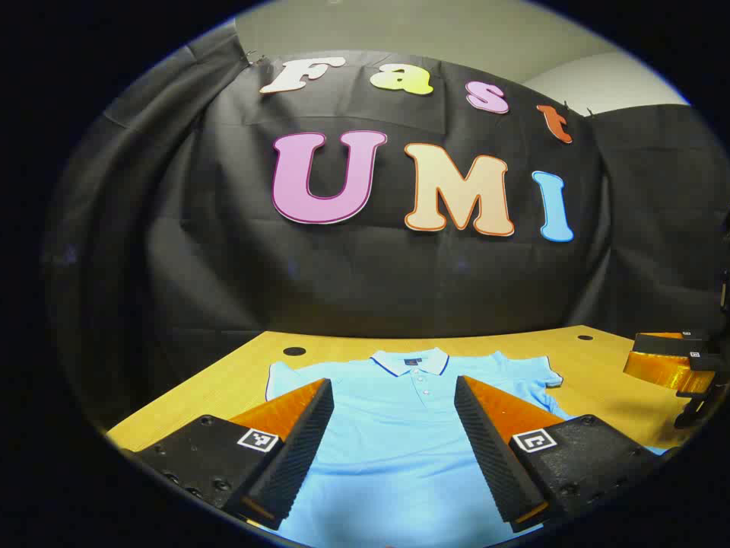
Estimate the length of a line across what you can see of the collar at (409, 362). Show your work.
Physical size ~ 14.6 cm
Edges: (376, 363), (448, 361)
Size in the image = sqrt((448 - 376)**2 + (363 - 361)**2) = 72 px
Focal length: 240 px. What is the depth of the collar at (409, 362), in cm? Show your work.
Depth = focal length * physical size / size in the image = 240 * 14.6 / 72 = 48.7 cm
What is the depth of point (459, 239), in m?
0.63
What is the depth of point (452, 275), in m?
0.64
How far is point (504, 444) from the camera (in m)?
0.06
